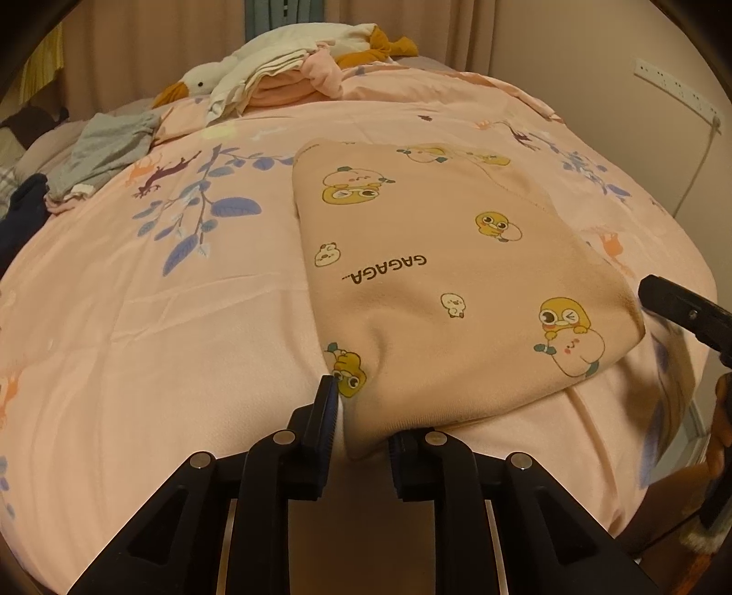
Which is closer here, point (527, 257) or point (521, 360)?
point (521, 360)

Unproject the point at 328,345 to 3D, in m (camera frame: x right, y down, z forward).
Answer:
(-0.015, 0.013, 0.118)

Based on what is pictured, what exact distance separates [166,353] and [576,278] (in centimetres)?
22.4

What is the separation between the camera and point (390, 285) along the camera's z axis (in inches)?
4.66

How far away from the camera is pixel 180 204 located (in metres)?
0.219

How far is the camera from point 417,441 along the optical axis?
8.0cm

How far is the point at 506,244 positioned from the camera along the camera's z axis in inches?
5.38

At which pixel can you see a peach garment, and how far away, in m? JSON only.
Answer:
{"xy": [439, 275], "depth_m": 0.122}

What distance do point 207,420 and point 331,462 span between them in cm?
5.7

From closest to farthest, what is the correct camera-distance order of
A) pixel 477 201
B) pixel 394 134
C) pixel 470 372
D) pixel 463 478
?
pixel 463 478, pixel 470 372, pixel 477 201, pixel 394 134

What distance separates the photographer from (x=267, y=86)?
0.381m

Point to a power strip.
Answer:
(672, 86)

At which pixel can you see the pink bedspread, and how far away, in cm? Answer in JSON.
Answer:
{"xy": [137, 321], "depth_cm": 13.3}

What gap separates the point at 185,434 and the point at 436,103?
27.07 inches

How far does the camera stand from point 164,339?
0.126m

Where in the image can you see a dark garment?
(23, 215)

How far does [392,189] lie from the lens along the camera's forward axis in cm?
16.1

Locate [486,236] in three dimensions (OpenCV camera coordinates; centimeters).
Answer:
(6.6, -4.2, 14.0)

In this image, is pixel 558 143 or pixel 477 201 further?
pixel 558 143

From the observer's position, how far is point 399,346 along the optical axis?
0.105 m

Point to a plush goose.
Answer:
[197, 85]

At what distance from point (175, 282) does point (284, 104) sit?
0.478 m
